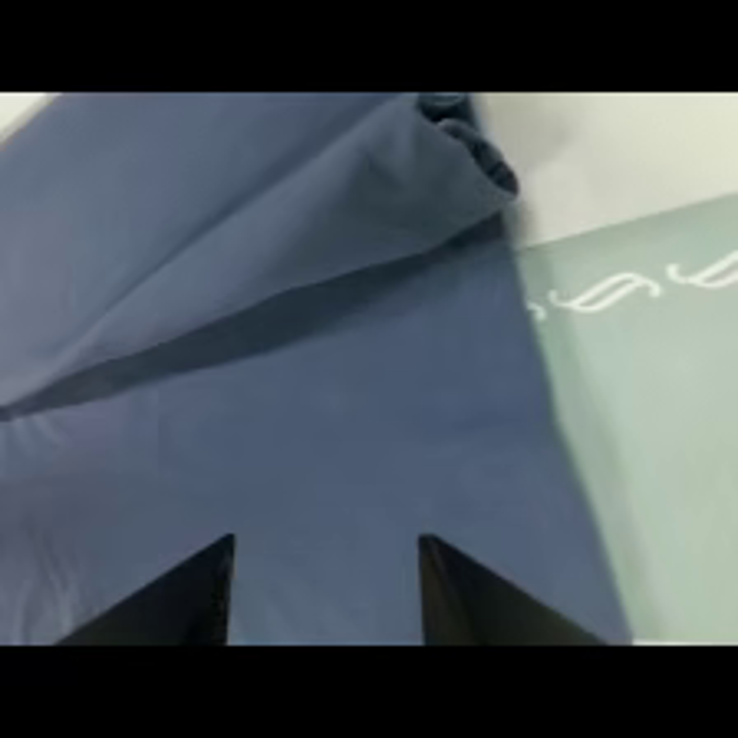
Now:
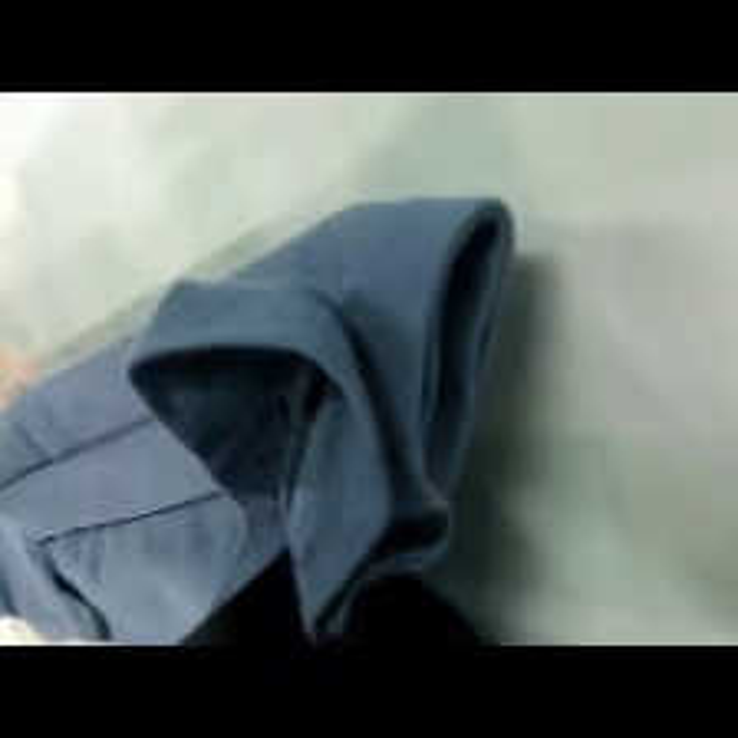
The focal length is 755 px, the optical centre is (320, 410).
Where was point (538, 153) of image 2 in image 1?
out of view
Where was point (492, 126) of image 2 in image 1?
out of view
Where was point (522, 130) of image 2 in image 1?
out of view
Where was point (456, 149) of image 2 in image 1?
out of view
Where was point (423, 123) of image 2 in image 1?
out of view
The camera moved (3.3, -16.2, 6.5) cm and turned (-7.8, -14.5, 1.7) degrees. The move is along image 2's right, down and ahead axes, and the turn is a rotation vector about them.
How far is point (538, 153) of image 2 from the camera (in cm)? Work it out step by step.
Same point in image 1: out of view, so can't triangulate
Depth ≈ 12.5 cm
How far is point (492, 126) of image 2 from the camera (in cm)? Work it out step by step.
Same point in image 1: out of view, so can't triangulate
Depth ≈ 12.9 cm
